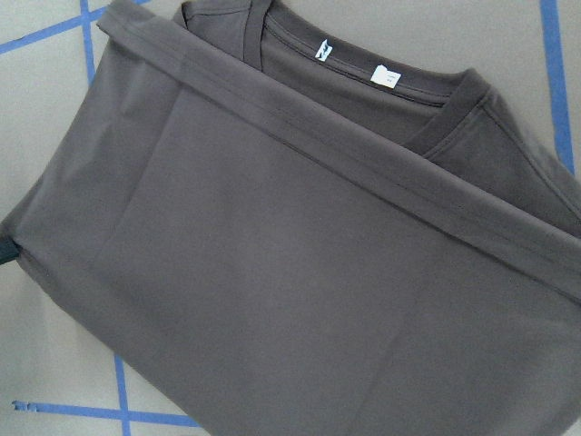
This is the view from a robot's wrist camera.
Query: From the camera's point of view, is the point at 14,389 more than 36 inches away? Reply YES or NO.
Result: NO.
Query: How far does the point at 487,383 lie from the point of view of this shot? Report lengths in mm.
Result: 310 millimetres.
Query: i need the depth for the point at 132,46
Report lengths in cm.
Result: 40 centimetres.
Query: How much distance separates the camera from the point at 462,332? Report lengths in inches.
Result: 12 inches.
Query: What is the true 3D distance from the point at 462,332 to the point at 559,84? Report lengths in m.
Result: 0.19 metres.
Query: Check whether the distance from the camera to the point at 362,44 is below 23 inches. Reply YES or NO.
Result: YES.
